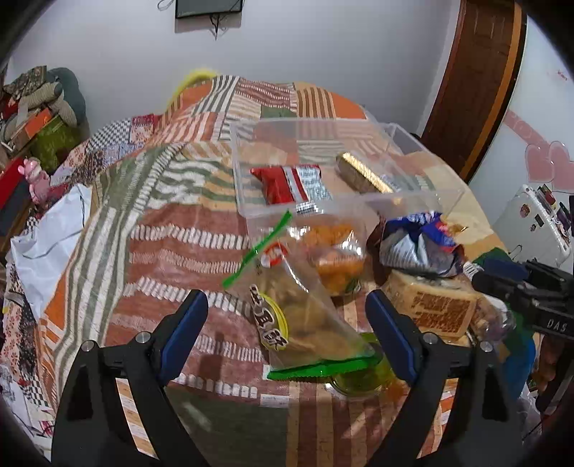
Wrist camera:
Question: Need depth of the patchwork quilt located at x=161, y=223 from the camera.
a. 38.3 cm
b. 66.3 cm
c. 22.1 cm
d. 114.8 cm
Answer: c.

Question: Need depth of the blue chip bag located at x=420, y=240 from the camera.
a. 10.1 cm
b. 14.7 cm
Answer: b.

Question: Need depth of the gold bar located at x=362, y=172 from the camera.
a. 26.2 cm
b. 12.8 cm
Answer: a.

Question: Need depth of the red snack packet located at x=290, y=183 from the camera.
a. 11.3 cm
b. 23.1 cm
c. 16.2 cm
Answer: b.

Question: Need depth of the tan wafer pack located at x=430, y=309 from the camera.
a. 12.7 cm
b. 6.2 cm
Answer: a.

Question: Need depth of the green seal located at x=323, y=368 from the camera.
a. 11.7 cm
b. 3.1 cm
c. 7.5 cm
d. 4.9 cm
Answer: a.

